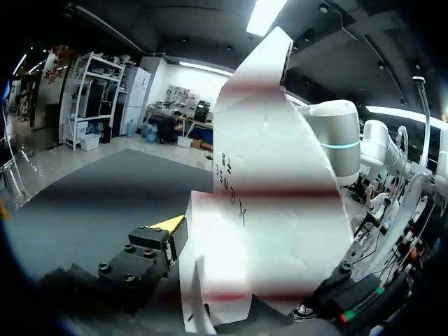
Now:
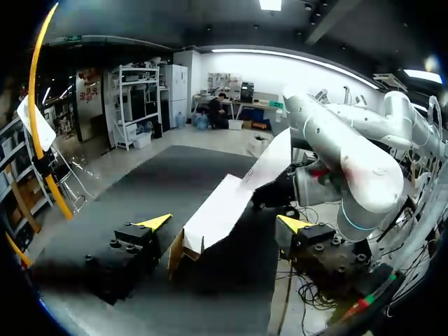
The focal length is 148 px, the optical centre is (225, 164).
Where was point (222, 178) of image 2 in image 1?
[190, 194]
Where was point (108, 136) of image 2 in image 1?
[58, 130]
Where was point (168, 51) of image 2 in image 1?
[138, 53]
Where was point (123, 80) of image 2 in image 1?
[89, 70]
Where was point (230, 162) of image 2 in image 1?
[195, 176]
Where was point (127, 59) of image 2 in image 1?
[100, 48]
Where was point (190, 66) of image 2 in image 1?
[154, 74]
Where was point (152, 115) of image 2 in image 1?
[105, 116]
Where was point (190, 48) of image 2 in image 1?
[160, 55]
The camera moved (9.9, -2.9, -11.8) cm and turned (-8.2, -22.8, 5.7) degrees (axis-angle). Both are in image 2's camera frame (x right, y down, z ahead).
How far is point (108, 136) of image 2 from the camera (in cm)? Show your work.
Match in image 1: (58, 130)
Lens distortion: too large to triangulate
Depth ≈ 254.5 cm
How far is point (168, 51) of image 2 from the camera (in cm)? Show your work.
Match in image 1: (138, 53)
Lens distortion: too large to triangulate
Depth ≈ 368.9 cm
